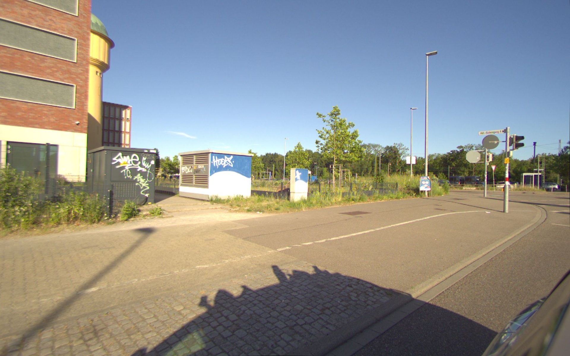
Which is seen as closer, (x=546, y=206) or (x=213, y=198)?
(x=213, y=198)

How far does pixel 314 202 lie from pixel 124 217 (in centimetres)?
667

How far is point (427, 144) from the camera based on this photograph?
1823cm

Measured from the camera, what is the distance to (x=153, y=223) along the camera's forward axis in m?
7.61

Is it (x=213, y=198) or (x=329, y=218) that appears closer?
(x=329, y=218)

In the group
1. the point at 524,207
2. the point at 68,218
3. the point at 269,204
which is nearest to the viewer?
the point at 68,218

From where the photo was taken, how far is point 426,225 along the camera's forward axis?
8.20m

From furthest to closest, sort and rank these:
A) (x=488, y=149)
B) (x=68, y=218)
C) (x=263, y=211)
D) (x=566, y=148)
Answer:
(x=566, y=148)
(x=488, y=149)
(x=263, y=211)
(x=68, y=218)

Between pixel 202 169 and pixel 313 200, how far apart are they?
15.3ft

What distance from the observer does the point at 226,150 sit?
1192cm

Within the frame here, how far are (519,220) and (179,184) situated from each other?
13.0 m

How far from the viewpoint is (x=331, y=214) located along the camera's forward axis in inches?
366

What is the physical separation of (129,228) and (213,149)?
5.22m

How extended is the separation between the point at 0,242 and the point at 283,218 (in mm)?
6115

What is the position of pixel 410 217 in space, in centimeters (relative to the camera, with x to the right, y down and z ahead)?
(402, 130, 919)

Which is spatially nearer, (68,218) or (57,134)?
(68,218)

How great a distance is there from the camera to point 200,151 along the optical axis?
11911 millimetres

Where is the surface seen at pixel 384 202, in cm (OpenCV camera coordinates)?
(461, 119, 1310)

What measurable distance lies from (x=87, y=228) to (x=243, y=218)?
12.5 feet

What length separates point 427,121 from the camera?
719 inches

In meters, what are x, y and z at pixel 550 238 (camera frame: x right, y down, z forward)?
(6.40, 1.47, 7.01)

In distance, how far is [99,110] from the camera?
227 feet

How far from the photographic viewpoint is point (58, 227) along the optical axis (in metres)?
6.59
